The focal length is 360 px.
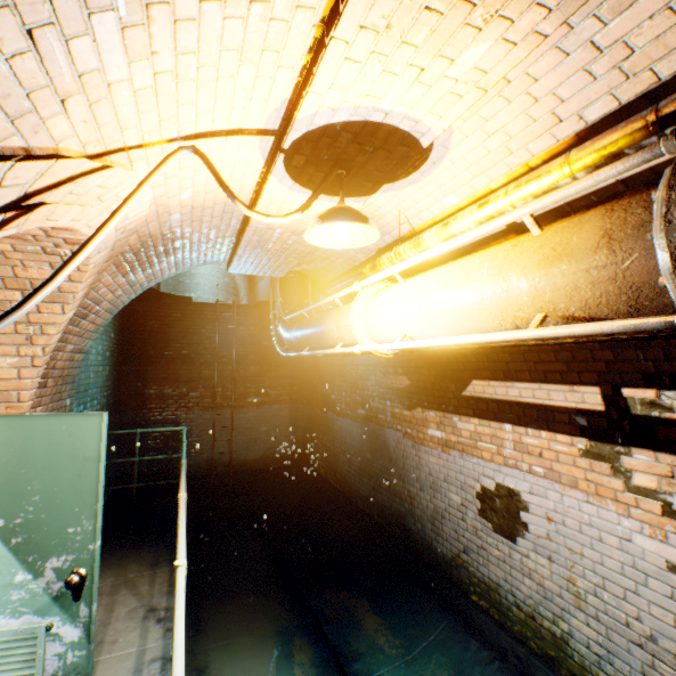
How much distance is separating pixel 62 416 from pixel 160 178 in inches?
65.1

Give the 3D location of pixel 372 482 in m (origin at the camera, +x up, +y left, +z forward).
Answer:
(-2.61, -0.61, 6.66)

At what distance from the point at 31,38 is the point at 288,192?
178 cm

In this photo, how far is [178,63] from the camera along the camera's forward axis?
1.47m

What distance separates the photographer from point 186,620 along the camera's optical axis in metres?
4.94

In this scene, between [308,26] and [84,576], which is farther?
[84,576]

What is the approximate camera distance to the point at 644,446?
2.73 meters

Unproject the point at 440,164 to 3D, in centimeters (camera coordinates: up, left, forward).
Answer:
(119, -70, 249)

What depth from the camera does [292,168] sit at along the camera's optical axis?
2.41 m

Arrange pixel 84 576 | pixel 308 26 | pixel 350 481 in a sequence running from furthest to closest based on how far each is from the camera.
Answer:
pixel 350 481, pixel 84 576, pixel 308 26

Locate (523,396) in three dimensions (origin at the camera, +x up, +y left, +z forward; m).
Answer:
(-0.57, -1.82, 3.63)

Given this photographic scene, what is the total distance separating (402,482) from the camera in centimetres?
573

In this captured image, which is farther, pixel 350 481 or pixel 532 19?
pixel 350 481

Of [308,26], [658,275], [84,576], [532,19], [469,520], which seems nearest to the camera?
[658,275]

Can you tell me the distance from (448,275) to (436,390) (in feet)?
10.5

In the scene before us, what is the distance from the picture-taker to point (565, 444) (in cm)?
327

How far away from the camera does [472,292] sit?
1758mm

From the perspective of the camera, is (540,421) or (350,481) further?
(350,481)

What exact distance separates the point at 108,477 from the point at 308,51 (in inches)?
330

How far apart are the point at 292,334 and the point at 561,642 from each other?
4.01 metres

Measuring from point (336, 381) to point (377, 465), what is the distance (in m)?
2.34

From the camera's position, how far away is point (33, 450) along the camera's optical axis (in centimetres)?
227

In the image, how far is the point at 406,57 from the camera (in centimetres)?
154
